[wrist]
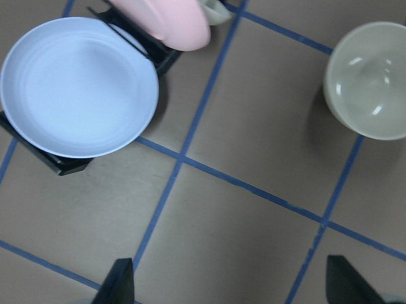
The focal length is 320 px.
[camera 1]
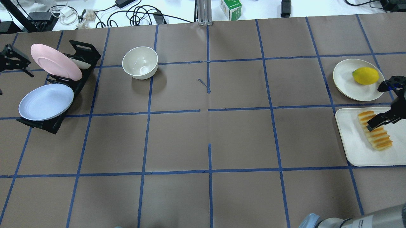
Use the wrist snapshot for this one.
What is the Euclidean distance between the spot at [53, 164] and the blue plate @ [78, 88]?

About 4.5 in

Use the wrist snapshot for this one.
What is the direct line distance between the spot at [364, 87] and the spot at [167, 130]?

About 11.5 in

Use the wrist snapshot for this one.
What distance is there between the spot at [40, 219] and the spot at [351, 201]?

About 18.4 in

